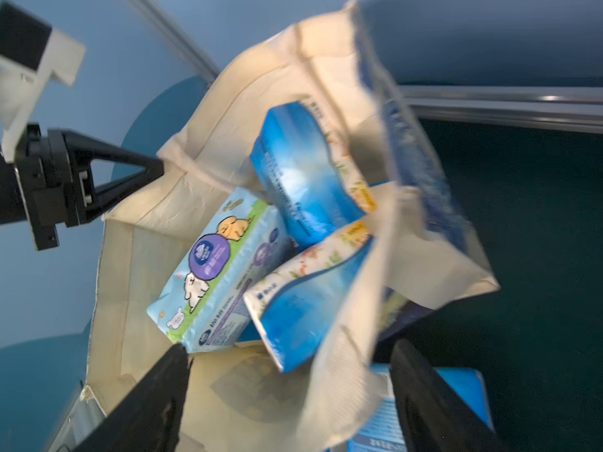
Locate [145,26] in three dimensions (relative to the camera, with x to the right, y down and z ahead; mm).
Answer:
(-334, -398, 547)

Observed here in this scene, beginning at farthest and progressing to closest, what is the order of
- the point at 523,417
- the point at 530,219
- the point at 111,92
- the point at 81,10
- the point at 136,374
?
the point at 111,92 → the point at 81,10 → the point at 530,219 → the point at 523,417 → the point at 136,374

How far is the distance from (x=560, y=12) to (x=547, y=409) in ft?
1.169

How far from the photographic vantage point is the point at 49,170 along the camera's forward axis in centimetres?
18.1

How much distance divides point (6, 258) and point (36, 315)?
5.75 inches

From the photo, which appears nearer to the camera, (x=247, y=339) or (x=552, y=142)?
(x=247, y=339)

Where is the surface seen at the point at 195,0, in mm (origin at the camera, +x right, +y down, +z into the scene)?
(-201, -398, 489)

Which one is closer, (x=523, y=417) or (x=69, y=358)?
(x=523, y=417)

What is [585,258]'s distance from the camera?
318mm

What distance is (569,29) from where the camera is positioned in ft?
0.931

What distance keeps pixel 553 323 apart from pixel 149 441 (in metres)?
0.387

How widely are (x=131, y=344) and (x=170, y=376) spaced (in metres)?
0.217

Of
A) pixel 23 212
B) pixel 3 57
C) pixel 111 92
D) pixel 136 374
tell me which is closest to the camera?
pixel 3 57

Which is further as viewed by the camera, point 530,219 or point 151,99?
point 151,99

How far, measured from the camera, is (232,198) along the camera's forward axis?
265 mm

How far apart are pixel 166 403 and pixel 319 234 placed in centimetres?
19.0

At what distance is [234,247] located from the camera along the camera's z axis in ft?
0.793

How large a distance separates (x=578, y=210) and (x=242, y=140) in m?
0.380

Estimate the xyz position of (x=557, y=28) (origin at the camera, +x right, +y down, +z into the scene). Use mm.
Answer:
(254, -184, 287)

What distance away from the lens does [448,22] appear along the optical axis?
0.331m

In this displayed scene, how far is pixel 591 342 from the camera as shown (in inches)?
11.67

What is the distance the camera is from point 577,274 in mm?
318

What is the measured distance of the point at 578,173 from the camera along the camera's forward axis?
344 millimetres
